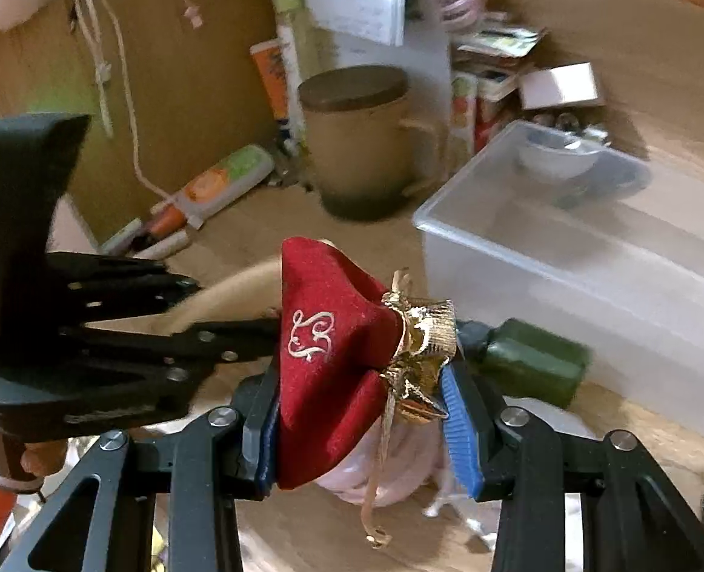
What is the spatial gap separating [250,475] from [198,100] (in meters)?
0.38

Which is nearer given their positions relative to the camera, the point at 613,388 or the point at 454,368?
the point at 454,368

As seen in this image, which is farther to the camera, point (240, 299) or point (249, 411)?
point (240, 299)

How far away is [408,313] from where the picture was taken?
0.10 metres

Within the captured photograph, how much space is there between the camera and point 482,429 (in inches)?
2.79

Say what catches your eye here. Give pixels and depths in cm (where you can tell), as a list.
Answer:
- dark green bottle (534, 360): 16.4 cm
- clear rectangular plastic bin (612, 288)
- small white bowl (555, 157): 26.5 cm

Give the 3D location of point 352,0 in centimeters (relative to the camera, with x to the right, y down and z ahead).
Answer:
(-0.2, -22.4, 23.2)

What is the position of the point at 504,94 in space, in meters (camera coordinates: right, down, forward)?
(0.134, -0.167, 0.277)

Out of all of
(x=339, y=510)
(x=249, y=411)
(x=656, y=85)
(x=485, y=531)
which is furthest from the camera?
(x=656, y=85)

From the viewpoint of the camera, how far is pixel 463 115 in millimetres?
292

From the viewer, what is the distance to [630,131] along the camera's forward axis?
280 mm

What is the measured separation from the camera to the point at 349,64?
32.9cm

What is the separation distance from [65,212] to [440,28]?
35.0cm

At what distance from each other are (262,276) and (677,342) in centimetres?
19.7

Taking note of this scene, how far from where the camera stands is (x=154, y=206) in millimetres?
355

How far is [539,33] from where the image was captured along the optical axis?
25.4cm

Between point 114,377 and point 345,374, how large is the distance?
81mm

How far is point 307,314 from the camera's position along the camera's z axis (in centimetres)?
9.4
